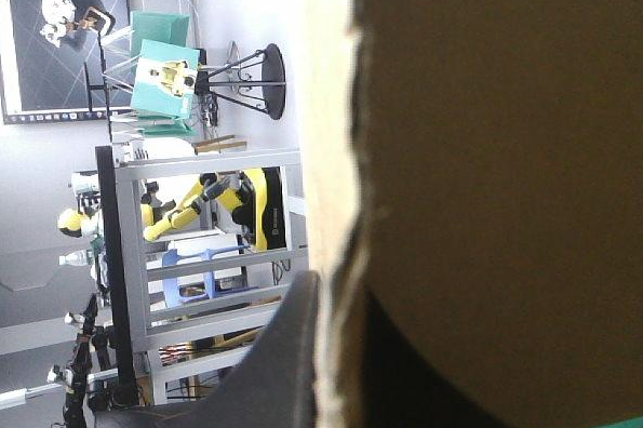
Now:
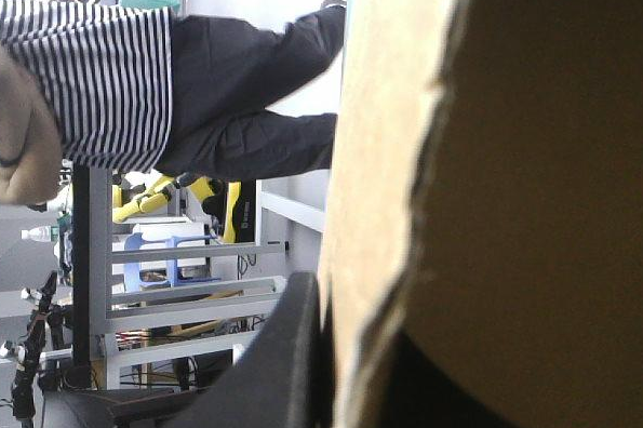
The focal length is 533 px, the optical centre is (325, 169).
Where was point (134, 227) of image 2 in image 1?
[169, 244]
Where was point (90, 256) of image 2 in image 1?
[125, 275]
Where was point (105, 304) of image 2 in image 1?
[145, 320]
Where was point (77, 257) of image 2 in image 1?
[112, 277]
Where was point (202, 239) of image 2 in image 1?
[236, 249]
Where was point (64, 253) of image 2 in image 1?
[100, 275]
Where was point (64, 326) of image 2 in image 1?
[109, 347]
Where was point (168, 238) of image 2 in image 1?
[202, 251]
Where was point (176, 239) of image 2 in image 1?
[210, 251]
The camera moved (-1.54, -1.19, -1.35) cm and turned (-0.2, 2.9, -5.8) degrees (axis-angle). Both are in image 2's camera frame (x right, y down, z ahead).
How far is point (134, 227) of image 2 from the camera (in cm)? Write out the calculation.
In image 1: (169, 244)
Lens distortion: small
With the camera's turn undone = (169, 244) rotated by (0.2, -2.9, 5.8) degrees = (133, 226)
Disparity in x = 133 - 134 = -1 px, too small to triangulate
Estimated depth ≈ 342.0 cm
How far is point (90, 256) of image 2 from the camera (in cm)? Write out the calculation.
In image 1: (125, 275)
Lens distortion: small
With the camera's turn undone = (125, 275) rotated by (0.2, -2.9, 5.8) degrees = (84, 253)
Disparity in x = 84 - 90 = -6 px, too small to triangulate
Estimated depth ≈ 169.0 cm
